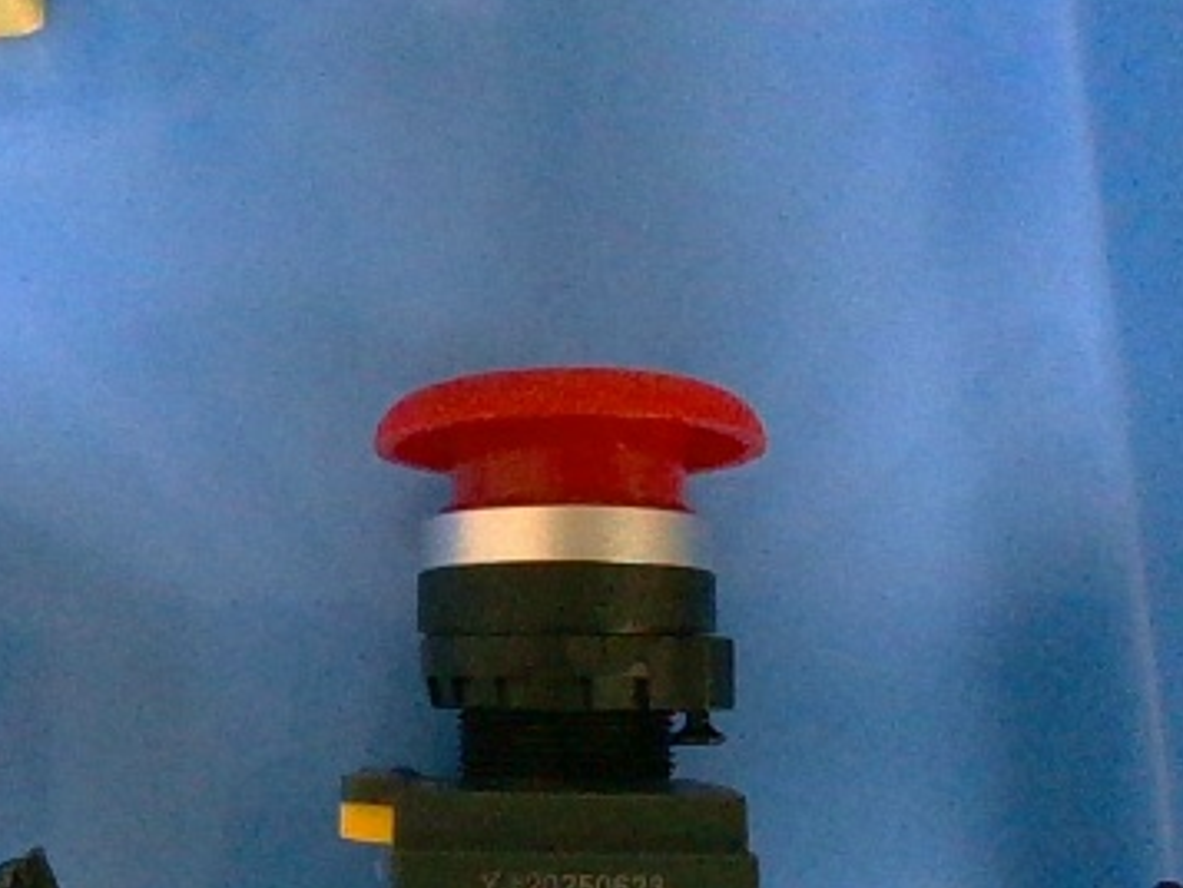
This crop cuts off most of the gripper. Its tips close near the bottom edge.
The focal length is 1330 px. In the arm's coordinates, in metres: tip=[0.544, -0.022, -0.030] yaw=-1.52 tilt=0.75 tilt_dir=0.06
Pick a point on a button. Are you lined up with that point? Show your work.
Button: at (564, 777)
Where the gripper would land if it went straight down: (559, 874)
Error right in the image ≈ 0.001 m
Error up in the image ≈ 0.008 m
Image right, in the arm's axes = (cos(yaw), sin(yaw)) = (cos(-1.52), sin(-1.52)) = (0.051, -0.999)
Image up, in the arm's axes = (-sin(yaw), cos(yaw)) = (0.999, 0.051)
Move = error right * image right + error up * image up = 0.001 * (0.051, -0.999) + 0.008 * (0.999, 0.051) = (0.008, -0.001) m
Goal = tip + move = (0.544, -0.022) + (0.008, -0.001) = (0.552, -0.023) m
Distance to move = sqrt(0.008^2 + (-0.001)^2) = 0.008 m
Lined up (within 0.02 m)? 0.008 < 0.02, so yes
